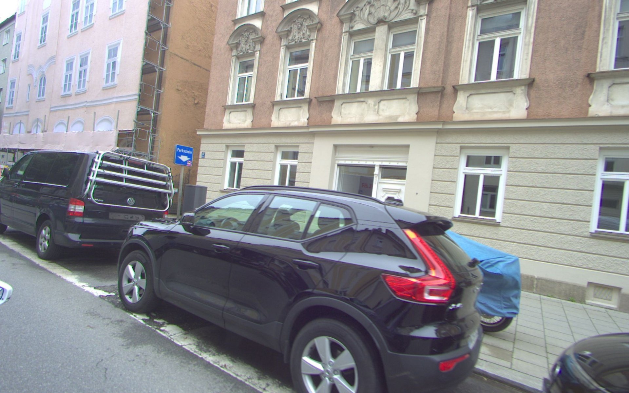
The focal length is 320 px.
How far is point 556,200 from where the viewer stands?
7.18 m

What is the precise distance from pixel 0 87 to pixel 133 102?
28021 mm

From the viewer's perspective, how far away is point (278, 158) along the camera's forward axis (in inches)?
467

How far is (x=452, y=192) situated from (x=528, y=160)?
1780 mm

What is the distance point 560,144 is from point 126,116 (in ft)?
53.6

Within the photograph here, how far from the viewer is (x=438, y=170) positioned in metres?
8.56

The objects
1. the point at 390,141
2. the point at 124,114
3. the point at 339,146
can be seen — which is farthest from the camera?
the point at 124,114

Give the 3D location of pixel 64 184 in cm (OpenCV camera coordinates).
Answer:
(-432, -34, 554)

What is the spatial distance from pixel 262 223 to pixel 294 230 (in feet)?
1.26

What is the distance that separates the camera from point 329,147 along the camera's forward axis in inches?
410

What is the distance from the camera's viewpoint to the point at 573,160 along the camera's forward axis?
7057mm

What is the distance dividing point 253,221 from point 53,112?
77.5ft

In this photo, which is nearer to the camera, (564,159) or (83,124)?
(564,159)

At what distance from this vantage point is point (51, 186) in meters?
5.69

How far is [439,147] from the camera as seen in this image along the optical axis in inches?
339

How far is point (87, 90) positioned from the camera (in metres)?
17.3

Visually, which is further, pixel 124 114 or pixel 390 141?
pixel 124 114

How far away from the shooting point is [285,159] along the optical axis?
13.2 meters

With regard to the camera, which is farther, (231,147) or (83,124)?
(83,124)

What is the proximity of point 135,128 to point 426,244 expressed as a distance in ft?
50.9

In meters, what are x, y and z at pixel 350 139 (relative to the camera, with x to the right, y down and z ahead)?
(1.05, -1.95, 10.01)

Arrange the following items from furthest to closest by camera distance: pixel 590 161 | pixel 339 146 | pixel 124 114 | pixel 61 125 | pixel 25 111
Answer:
pixel 25 111
pixel 61 125
pixel 124 114
pixel 339 146
pixel 590 161

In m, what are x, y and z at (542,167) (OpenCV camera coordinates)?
(5.14, -0.83, 7.35)
